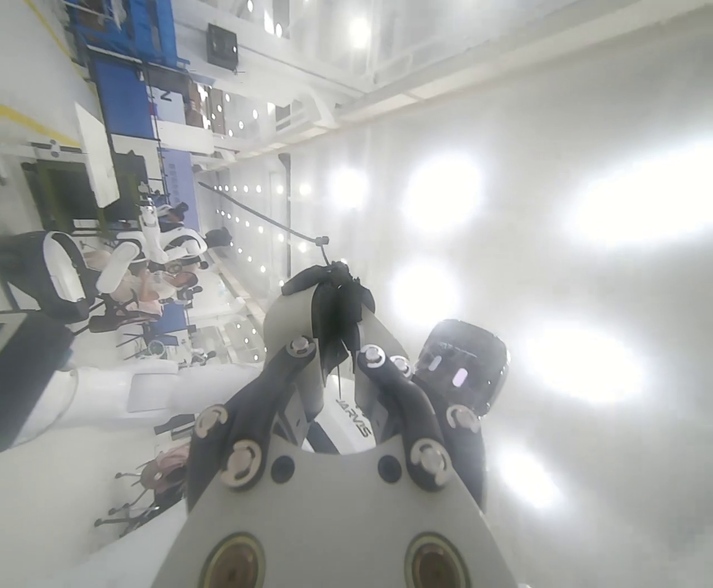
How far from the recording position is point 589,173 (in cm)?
354.8

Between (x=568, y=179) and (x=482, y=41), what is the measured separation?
9.632 feet

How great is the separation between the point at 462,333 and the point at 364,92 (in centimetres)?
817.9

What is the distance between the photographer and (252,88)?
19.923 ft

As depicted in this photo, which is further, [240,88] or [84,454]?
[240,88]

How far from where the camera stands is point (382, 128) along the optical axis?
21.291ft

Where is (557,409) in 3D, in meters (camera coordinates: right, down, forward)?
(3.523, 1.929, 4.078)

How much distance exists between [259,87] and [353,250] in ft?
15.261

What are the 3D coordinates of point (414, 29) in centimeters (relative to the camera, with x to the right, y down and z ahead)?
(153.5, -566.5, 534.8)

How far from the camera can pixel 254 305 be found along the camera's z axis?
30.601 ft

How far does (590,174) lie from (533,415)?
3937 mm

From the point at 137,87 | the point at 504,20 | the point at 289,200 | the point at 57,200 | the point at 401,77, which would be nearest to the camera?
the point at 57,200

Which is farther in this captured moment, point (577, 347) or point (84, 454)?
point (577, 347)

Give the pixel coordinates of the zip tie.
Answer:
(321, 241)

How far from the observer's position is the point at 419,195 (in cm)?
593.5

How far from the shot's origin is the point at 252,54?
222.29 inches

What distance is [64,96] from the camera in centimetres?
337.7

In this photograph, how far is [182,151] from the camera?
669.1 centimetres
